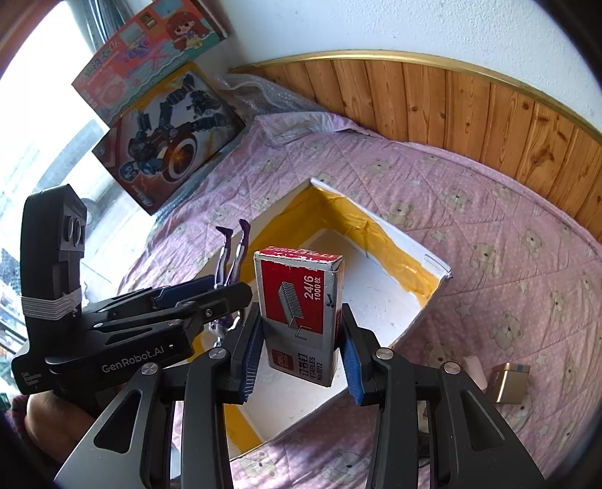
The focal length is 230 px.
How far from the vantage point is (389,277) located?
12.75 inches

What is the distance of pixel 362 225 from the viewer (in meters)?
0.289

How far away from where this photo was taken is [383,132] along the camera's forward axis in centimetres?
50.5

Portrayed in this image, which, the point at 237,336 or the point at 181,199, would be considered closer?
the point at 237,336

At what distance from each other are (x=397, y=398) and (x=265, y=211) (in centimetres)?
28.3

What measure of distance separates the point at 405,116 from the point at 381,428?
558 millimetres

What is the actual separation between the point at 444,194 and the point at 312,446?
47.3 centimetres

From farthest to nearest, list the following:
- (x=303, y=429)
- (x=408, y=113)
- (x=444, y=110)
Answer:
(x=408, y=113), (x=444, y=110), (x=303, y=429)

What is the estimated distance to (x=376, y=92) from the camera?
1.383ft

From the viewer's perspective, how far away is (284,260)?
0.090 metres

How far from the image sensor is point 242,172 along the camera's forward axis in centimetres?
58.6

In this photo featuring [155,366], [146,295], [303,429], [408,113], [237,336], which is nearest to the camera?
[155,366]

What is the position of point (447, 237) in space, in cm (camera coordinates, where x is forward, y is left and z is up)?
(32.8, -24.6, 1.9)

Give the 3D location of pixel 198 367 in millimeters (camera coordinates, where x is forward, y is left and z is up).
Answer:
(68, 35, -41)

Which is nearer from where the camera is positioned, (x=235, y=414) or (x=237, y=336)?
(x=237, y=336)

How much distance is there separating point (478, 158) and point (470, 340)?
370 millimetres

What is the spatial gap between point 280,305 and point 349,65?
0.551m

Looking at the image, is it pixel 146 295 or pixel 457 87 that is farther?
pixel 457 87

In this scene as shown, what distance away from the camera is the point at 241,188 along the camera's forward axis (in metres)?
0.555

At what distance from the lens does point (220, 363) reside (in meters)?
0.072

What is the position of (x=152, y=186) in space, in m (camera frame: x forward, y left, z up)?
(0.614, 0.467, 0.201)

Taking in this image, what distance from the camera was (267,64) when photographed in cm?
54.0

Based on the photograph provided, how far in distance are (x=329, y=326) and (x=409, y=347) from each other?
0.242 meters
